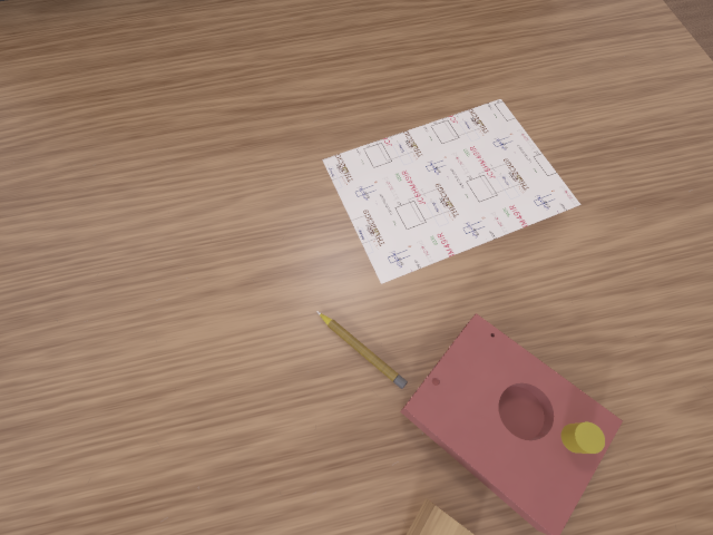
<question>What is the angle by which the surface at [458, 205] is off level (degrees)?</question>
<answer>approx. 0 deg</answer>
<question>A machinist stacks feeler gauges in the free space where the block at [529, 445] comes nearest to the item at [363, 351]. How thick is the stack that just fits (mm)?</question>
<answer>approx. 12 mm</answer>
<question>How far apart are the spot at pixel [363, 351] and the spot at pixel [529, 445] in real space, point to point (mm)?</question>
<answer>approx. 190 mm</answer>
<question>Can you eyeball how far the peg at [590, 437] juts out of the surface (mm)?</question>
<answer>approx. 29 mm</answer>
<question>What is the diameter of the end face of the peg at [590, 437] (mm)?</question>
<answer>approx. 26 mm</answer>
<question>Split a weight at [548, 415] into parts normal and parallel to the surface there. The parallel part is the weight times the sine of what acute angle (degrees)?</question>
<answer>approx. 87 deg</answer>
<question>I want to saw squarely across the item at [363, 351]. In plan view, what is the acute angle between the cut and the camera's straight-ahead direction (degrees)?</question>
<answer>approx. 41 deg</answer>
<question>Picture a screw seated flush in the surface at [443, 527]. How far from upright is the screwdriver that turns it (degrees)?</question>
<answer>approx. 0 deg</answer>
